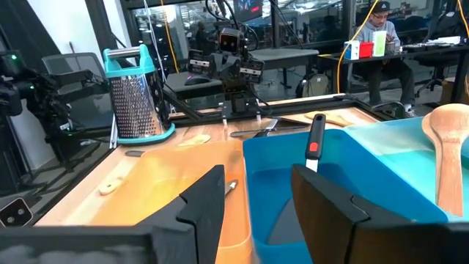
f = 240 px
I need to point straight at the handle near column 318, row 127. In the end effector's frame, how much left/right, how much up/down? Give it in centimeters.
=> 13.3 centimeters right and 8.5 centimeters down
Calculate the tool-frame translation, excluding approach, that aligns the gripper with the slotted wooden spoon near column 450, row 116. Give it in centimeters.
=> 31.0 centimeters right and 4.6 centimeters down
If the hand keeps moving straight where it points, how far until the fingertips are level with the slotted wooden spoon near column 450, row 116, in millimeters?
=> 250 millimeters
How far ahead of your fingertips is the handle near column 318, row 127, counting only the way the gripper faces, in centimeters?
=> 31.1 centimeters
